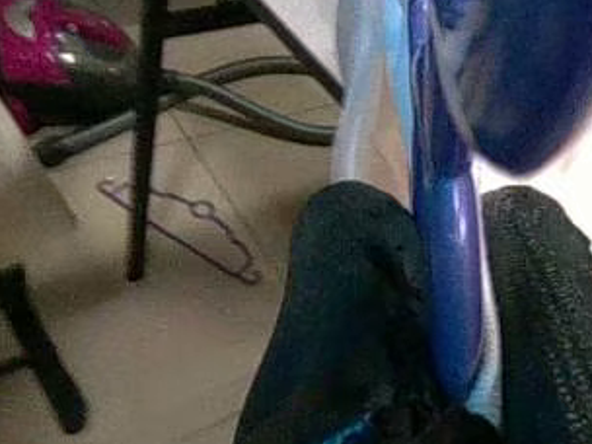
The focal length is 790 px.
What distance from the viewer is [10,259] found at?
0.907 meters

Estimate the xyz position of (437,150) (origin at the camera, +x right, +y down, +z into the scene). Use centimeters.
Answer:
(1.5, -0.7, 7.9)

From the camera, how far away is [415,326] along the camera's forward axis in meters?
0.069

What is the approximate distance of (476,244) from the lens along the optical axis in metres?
0.074

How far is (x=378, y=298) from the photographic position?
70 mm

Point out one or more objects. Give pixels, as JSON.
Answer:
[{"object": "blue hanger", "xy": [431, 82]}]

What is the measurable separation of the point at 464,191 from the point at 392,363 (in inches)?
0.83

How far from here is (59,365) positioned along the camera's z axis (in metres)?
1.129

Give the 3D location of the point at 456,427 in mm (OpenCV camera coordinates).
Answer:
(13, 17, 64)

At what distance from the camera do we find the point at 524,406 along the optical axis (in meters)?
0.062

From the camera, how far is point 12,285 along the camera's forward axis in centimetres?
117.9

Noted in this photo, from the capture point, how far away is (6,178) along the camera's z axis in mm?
795

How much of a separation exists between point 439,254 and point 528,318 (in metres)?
0.011
